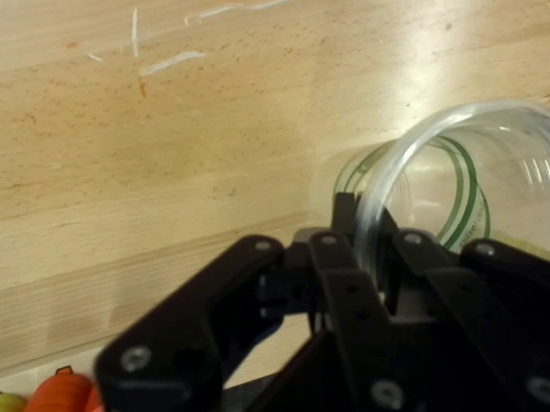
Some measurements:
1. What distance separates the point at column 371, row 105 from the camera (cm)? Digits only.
30.6
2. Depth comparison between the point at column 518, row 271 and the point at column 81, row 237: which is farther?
point at column 81, row 237
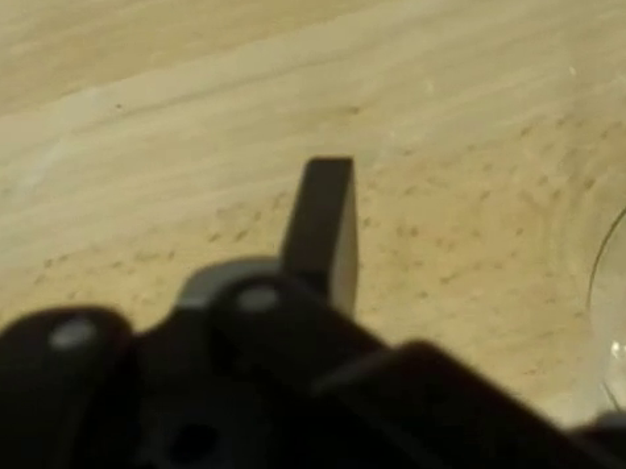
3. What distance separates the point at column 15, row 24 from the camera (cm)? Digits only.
26.8
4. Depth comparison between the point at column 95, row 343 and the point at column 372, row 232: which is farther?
point at column 372, row 232
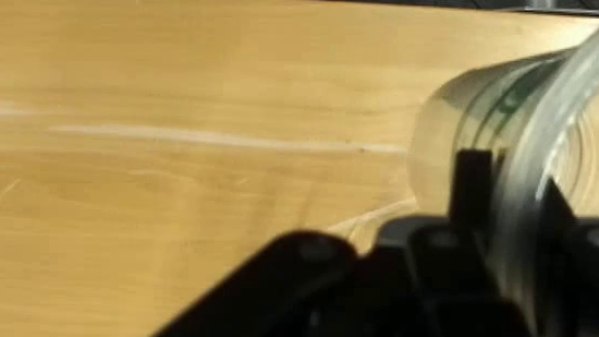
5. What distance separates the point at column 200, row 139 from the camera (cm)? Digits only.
37.7
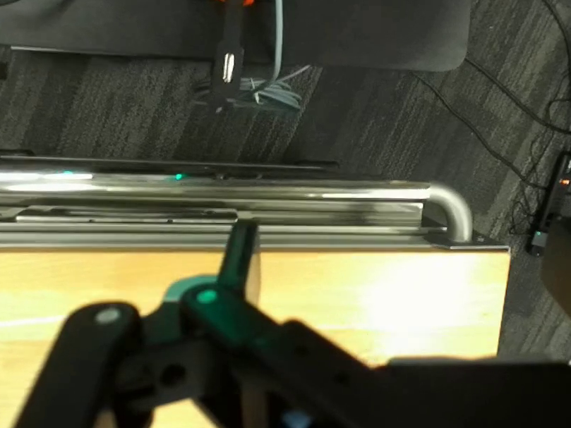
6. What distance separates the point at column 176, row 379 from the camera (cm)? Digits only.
10.7
